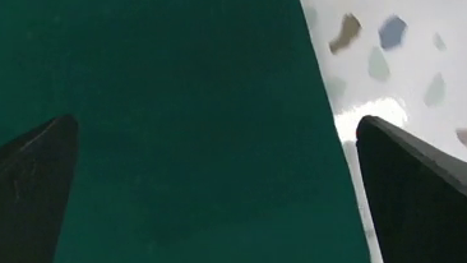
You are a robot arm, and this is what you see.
lateral correction for the dark green cloth at pixel (138, 12):
left
fingertips to the dark green cloth at pixel (138, 12) along approach axis:
8.2 centimeters
